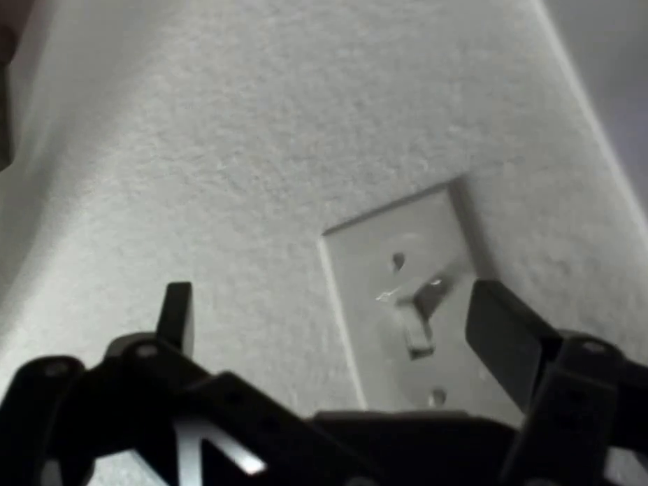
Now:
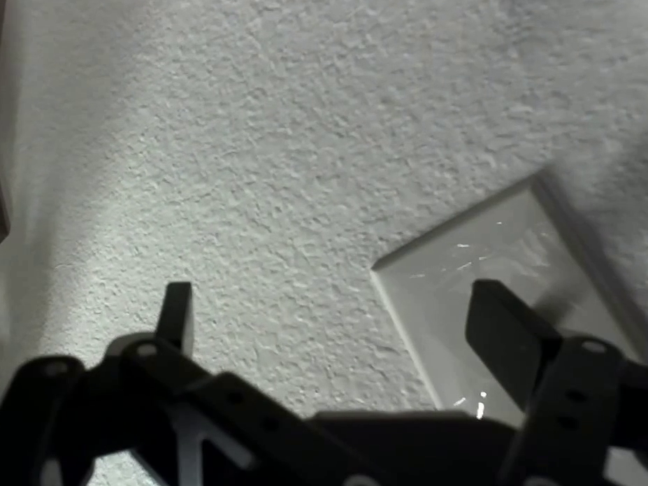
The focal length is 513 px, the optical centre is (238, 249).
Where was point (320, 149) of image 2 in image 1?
[299, 134]
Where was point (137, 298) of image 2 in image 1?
[121, 236]
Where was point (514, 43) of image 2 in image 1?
[459, 78]
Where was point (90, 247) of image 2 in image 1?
[87, 185]
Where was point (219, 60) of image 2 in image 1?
[231, 46]
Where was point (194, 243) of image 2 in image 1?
[181, 195]
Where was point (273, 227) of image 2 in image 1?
[249, 191]
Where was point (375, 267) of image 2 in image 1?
[324, 234]
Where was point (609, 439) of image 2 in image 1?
on the gripper
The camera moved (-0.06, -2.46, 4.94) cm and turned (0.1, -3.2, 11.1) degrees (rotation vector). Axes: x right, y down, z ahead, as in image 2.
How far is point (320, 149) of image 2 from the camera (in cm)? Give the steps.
In image 1: (299, 134)
Lens distortion: small
With the camera's turn undone = (299, 134) rotated by (-0.1, 3.2, -11.1) degrees = (305, 122)
Shift in y = 122 - 149 = -27 px
Pixels from centre = 122 - 249 = -127 px
Depth = (focal length · move down - pixels from centre · move ahead) / shift = (513 · (-2.46) - (-127) · 4.94) / (-27) = (-1261.98 - (-627.38)) / (-27) = -634.6 / (-27) = 23.5 cm
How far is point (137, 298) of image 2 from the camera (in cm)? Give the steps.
In image 1: (121, 236)
Lens distortion: small
With the camera's turn undone = (121, 236) rotated by (-0.1, 3.2, -11.1) degrees = (150, 257)
Shift in y = 257 - 298 = -41 px
Pixels from centre = 257 - 249 = 8 px
Depth = (focal length · move down - pixels from centre · move ahead) / shift = (513 · (-2.46) - 8 · 4.94) / (-41) = (-1261.98 - 39.52) / (-41) = -1301.5 / (-41) = 31.7 cm
